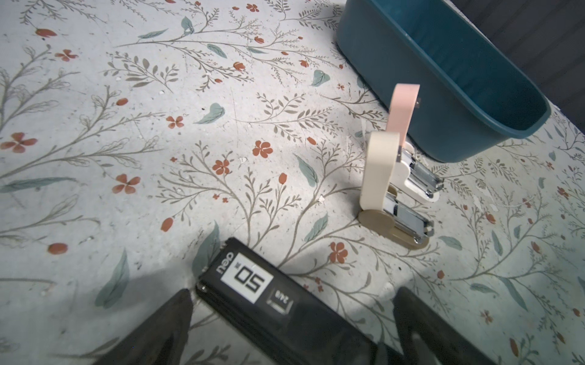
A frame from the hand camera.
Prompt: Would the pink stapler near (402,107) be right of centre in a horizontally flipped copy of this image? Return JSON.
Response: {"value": "no"}

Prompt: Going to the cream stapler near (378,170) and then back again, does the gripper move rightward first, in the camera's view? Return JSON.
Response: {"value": "yes"}

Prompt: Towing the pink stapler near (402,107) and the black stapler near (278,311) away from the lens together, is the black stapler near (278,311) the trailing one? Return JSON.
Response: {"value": "yes"}

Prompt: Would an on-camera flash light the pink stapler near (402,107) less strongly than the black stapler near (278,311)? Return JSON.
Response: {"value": "yes"}

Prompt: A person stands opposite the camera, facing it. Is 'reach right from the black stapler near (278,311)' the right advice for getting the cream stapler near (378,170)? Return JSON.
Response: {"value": "no"}

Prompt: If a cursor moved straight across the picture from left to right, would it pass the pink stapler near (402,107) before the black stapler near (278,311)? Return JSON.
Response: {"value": "no"}

